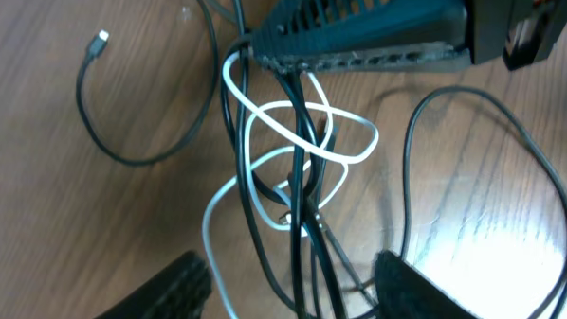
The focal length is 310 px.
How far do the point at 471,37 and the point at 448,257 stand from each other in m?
0.213

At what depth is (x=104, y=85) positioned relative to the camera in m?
0.309

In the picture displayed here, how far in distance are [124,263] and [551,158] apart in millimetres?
379

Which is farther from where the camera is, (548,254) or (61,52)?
(61,52)

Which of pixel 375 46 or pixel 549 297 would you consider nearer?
pixel 375 46

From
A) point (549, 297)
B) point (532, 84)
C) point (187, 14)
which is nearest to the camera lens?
point (549, 297)

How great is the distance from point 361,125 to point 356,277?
13.0cm

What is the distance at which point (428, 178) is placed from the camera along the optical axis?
0.847 ft

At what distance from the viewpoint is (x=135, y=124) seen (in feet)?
0.977

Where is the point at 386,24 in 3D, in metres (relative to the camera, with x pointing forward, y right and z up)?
(0.089, 0.030, 0.040)

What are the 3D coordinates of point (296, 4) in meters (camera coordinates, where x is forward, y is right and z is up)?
(0.117, 0.005, 0.059)

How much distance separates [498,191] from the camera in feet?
0.819

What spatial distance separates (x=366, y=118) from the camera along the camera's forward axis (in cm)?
27.2

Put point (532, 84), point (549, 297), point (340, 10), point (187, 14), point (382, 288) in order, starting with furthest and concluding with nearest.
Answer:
point (187, 14), point (532, 84), point (549, 297), point (340, 10), point (382, 288)

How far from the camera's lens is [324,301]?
0.252m

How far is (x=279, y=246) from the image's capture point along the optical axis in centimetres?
26.4

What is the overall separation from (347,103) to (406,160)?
72 millimetres

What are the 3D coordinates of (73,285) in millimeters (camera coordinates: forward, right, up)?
(280, -190, -114)

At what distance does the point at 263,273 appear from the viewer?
0.859 ft

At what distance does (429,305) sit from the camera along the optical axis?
0.062 meters

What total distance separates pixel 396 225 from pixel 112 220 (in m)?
0.254

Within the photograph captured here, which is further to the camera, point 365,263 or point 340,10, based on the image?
point 365,263

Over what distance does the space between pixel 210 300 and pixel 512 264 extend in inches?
9.86
